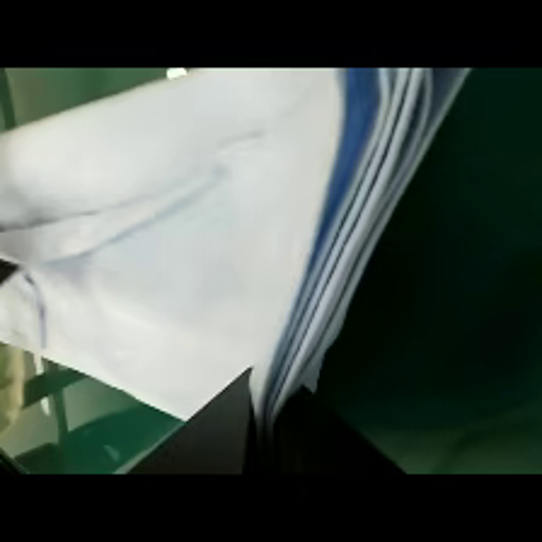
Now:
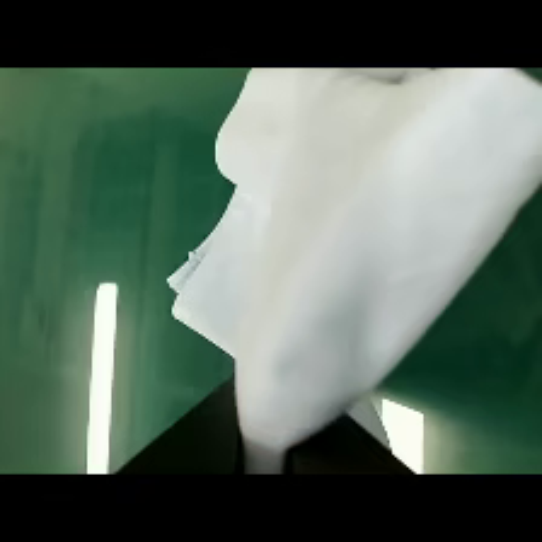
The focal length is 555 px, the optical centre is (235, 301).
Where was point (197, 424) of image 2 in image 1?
on the gripper
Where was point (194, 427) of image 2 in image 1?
on the gripper
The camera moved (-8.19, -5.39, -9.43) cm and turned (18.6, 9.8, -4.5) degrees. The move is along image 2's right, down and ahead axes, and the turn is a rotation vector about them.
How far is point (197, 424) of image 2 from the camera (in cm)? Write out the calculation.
In image 1: it moves with the camera, so can't triangulate
Depth by eye ≈ 12.8 cm
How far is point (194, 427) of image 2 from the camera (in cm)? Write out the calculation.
In image 1: it moves with the camera, so can't triangulate
Depth by eye ≈ 12.6 cm
